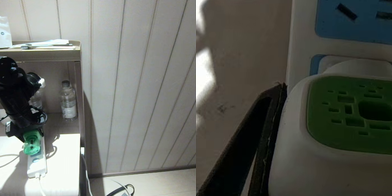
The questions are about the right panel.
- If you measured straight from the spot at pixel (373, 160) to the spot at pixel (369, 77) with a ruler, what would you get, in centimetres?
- 3.2 cm
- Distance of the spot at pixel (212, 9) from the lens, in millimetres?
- 177 mm
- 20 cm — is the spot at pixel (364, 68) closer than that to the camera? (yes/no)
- Yes
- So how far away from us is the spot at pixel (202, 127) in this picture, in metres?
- 0.212 m
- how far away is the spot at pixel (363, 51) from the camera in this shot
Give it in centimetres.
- 12.2 cm
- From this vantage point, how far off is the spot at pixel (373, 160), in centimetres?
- 7.3 cm
